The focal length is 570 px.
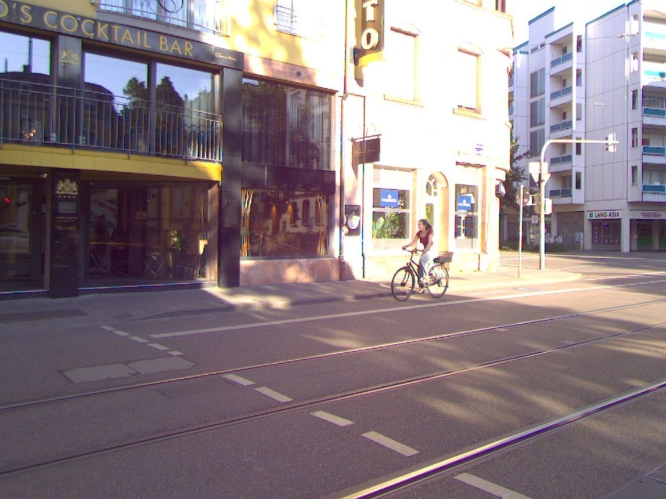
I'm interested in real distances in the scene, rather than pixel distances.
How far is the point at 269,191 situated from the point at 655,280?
1160 centimetres

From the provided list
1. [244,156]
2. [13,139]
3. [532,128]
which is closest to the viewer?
[13,139]

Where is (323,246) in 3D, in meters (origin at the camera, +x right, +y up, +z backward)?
(-0.26, 0.08, -15.39)

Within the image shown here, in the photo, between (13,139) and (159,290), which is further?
(159,290)

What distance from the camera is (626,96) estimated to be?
41992mm

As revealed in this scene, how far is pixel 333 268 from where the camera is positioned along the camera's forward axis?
1544 centimetres

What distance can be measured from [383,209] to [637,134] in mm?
32308

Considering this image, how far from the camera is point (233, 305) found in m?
10.8

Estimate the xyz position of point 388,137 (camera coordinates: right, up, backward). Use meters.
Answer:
(1.62, 3.16, -16.53)

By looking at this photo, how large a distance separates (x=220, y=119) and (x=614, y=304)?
9.20 metres

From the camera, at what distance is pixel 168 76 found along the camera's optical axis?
42.0 feet

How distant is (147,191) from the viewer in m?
20.4

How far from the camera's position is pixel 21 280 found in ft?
39.4

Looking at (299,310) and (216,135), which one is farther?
(216,135)

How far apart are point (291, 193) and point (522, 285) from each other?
691 cm

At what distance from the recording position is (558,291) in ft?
42.9

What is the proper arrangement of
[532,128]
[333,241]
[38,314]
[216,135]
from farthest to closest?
[532,128] → [333,241] → [216,135] → [38,314]

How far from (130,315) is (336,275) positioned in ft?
21.7

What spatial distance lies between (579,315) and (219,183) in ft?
27.2

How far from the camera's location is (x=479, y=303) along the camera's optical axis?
35.7ft

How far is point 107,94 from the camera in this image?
39.5ft

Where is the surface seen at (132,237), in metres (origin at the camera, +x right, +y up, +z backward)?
(-5.38, 0.33, -15.54)

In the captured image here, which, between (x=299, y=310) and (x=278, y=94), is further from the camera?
(x=278, y=94)
